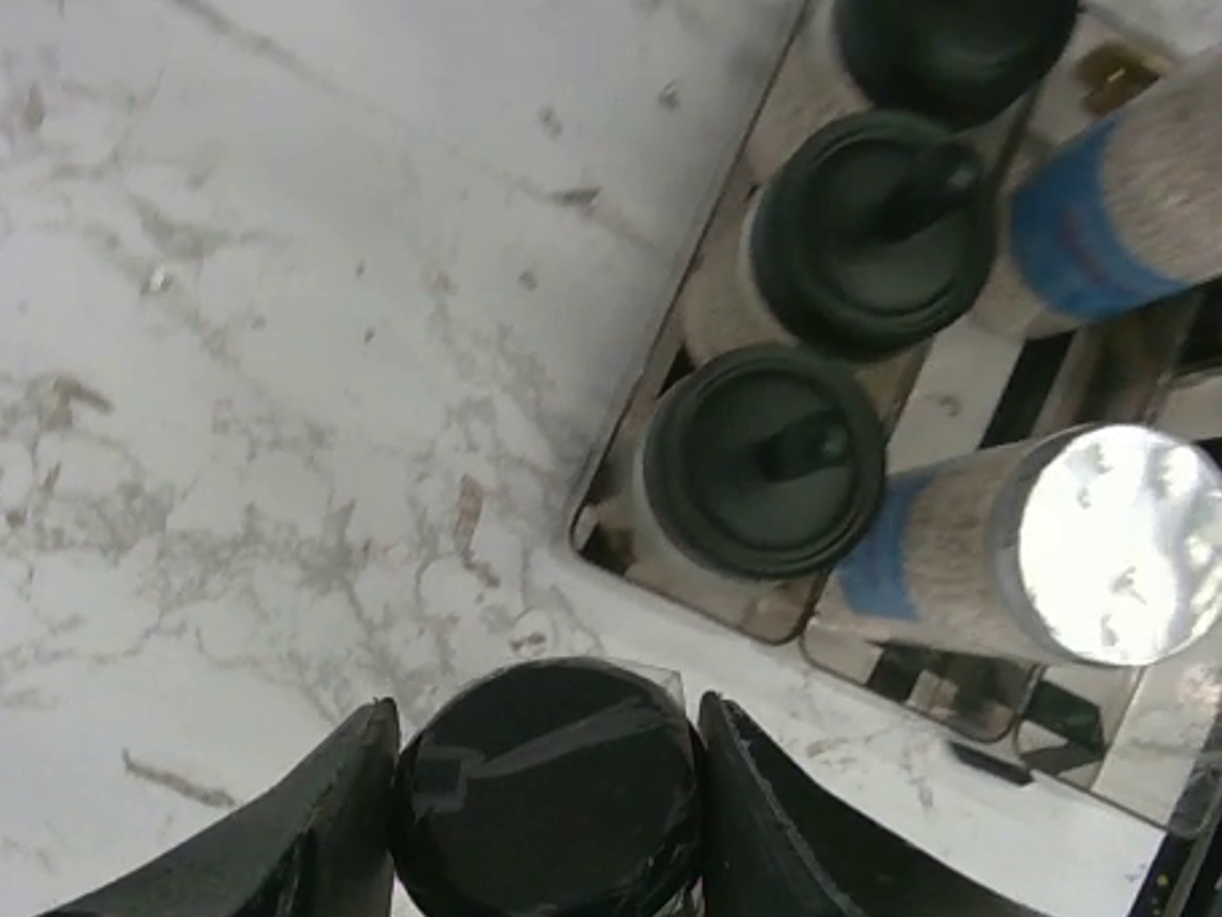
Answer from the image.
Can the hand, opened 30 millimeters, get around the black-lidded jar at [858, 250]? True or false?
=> False.
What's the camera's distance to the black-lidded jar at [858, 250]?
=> Somewhere near 0.270 meters.
